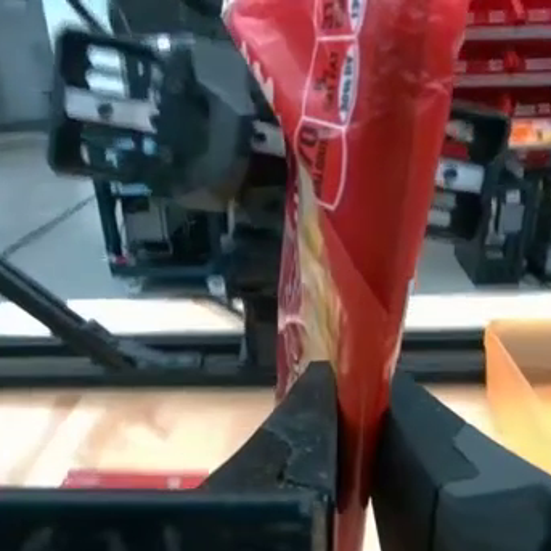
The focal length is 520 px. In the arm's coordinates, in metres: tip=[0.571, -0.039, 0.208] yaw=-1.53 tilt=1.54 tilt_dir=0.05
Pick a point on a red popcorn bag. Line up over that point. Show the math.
Red popcorn bag: pixel (347, 254)
Spot straight below the gripper: (338, 379)
Gap right in the image: about 0.001 m
Gap up in the image: about -0.011 m (as if seen from straight overhead; perspective puts the point's pixel above the landing spot)
Image right, in the arm's axes = (cos(yaw), sin(yaw)) = (cos(-1.53), sin(-1.53)) = (0.041, -0.999)
Image up, in the arm's axes = (-sin(yaw), cos(yaw)) = (0.999, 0.041)
Move = gap right * image right + gap up * image up = 0.001 * (0.041, -0.999) + (-0.011) * (0.999, 0.041) = (-0.011, -0.001) m
Target = tip + move = (0.571, -0.039) + (-0.011, -0.001) = (0.560, -0.040) m
Length of the move = sqrt((-0.011)^2 + (-0.001)^2) = 0.011 m
Lined up already (within 0.02 m)? 0.011 < 0.02, so yes
